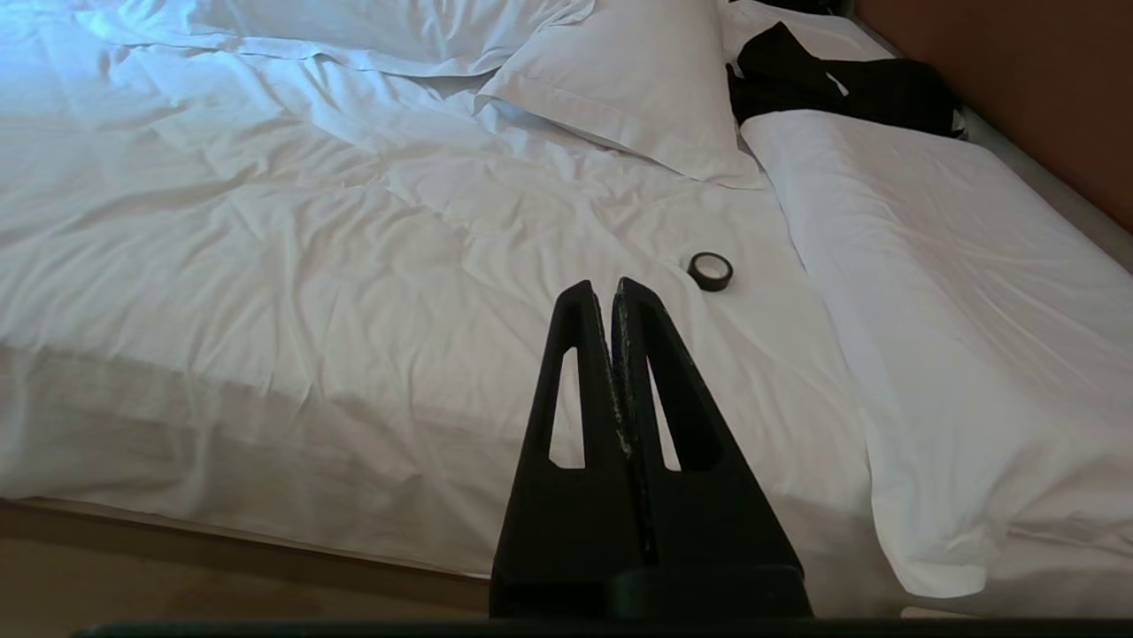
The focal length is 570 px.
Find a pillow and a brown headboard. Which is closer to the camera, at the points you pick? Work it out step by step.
Pillow: at (422, 38), depth: about 99.7 cm
Brown headboard: at (1032, 56), depth: about 110.6 cm
Comparison: 99.7 < 110.6
Answer: pillow
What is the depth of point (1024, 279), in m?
0.708
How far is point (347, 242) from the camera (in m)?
0.642
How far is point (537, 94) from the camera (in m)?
0.910
